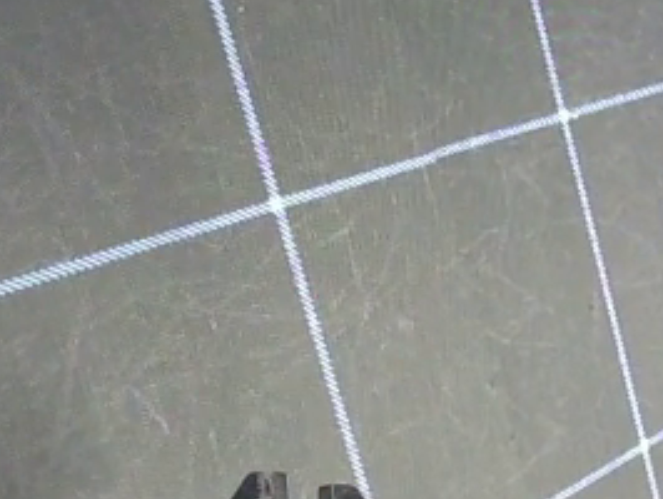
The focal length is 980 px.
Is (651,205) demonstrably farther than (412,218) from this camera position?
Yes

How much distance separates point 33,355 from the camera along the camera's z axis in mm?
207

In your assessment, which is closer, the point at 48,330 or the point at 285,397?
the point at 48,330

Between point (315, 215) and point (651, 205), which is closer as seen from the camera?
point (315, 215)

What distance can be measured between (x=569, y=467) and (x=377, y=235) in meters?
0.097

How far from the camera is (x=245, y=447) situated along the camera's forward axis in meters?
0.233

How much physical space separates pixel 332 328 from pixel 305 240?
0.91 inches

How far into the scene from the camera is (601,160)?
12.47 inches

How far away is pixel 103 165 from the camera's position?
0.222 metres

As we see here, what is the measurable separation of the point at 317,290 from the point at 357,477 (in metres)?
0.050

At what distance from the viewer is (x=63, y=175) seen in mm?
217

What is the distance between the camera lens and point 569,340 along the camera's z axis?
0.982ft

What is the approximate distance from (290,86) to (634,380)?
0.490 feet

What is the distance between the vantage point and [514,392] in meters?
0.284

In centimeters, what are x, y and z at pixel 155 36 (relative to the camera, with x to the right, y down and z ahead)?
(-4.1, -4.8, 23.4)

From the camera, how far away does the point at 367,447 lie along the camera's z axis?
9.94 inches

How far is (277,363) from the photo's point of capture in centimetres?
24.1

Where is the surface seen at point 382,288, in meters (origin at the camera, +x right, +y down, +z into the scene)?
(0.014, 0.011, 0.262)

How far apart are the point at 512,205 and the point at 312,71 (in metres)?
0.075

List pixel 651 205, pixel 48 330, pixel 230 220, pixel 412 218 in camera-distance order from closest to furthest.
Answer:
pixel 48 330
pixel 230 220
pixel 412 218
pixel 651 205

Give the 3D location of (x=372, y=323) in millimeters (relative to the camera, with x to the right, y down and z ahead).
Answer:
(11, 20, 258)

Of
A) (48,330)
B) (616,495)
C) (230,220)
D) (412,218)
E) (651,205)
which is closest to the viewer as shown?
(48,330)

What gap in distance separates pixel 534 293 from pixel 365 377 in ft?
0.221
